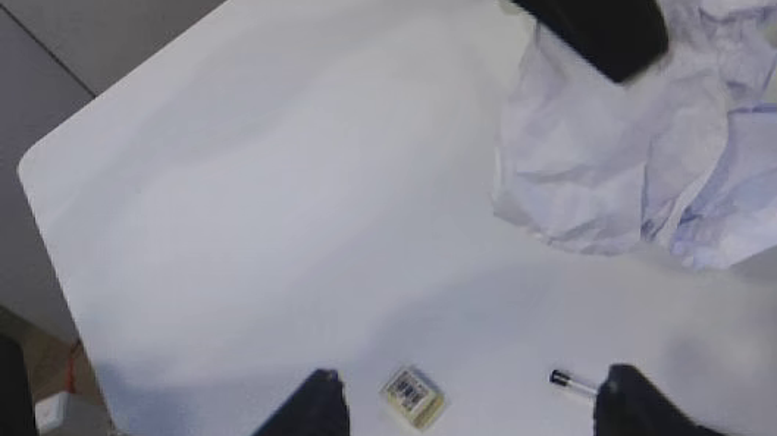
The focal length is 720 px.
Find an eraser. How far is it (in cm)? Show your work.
Location: (413, 395)
Edge pixels: (393, 376), (435, 417)
Size in the image = sqrt((435 - 393)^2 + (417 - 376)^2) = 59 px
Physical size ≈ 3.6 cm
Depth = focal length * physical size / size in the image = 720 * 3.6 / 59 = 43.9 cm
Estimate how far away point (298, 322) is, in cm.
51.2
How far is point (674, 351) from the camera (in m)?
0.401
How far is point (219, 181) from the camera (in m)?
0.638
